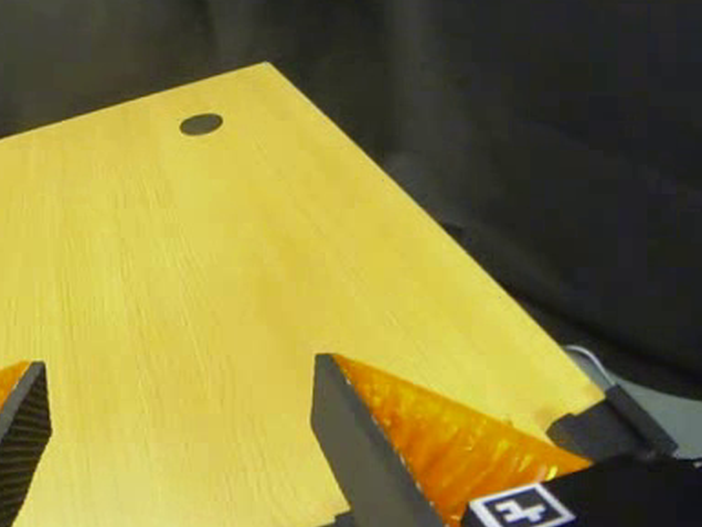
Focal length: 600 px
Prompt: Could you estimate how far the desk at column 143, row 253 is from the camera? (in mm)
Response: 504 mm

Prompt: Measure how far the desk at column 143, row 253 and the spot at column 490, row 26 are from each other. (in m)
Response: 0.664 m

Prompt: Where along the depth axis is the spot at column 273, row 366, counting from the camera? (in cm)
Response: 39.8 cm

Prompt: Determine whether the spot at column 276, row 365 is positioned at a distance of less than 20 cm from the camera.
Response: Nope

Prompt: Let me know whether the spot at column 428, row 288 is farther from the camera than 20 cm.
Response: Yep

